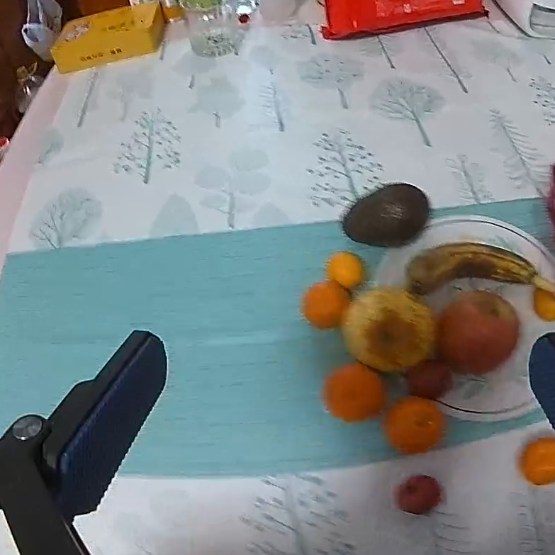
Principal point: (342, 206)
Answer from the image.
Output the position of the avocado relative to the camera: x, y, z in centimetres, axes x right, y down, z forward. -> (4.2, 0.3, 38.2)
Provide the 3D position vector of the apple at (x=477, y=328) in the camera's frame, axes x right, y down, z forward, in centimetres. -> (10.3, 8.8, 31.4)
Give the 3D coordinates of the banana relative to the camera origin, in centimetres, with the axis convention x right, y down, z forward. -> (8.2, 4.2, 35.0)
